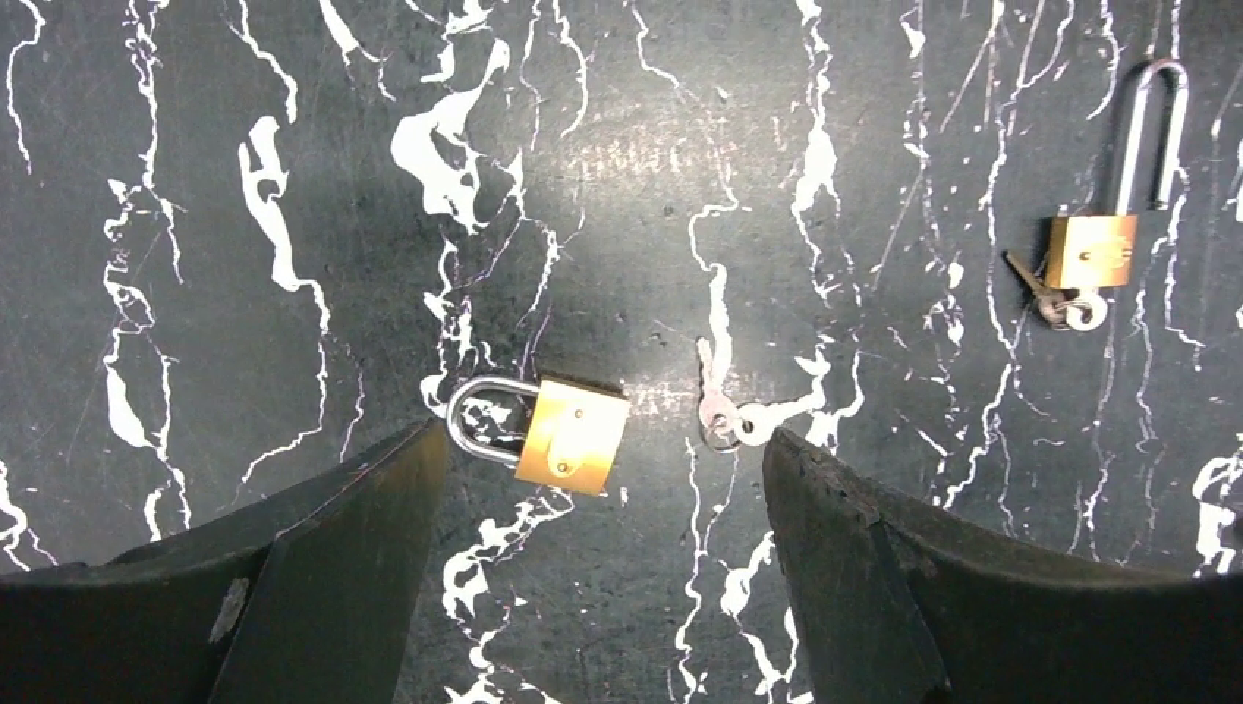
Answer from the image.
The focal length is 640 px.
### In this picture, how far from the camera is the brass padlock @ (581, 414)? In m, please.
Approximately 0.21 m.

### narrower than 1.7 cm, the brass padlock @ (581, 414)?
no

